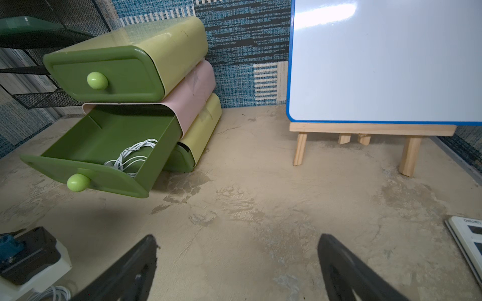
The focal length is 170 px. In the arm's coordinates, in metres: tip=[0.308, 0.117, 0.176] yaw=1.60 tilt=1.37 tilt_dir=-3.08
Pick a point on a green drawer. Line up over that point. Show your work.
Green drawer: at (104, 130)
Where the gripper would land: below the picture
Offset right in the picture ≈ -0.297 m
Offset up in the picture ≈ 0.256 m
Picture right, in the arm's axes = (cos(yaw), sin(yaw)) = (cos(1.60), sin(1.60)) = (-0.029, 1.000)
Picture up, in the arm's axes = (-sin(yaw), cos(yaw)) = (-1.000, -0.029)
Move = offset right · picture right + offset up · picture up = -0.297 · (-0.029, 1.000) + 0.256 · (-1.000, -0.029) = (-0.247, -0.304) m
Goal = tip + move = (0.308, 0.117) + (-0.247, -0.304) = (0.061, -0.187) m
Length of the move = √((-0.247)² + (-0.304)²) = 0.392 m
Lined up to begin with (within 0.02 m)? 0.392 ≥ 0.02, so no
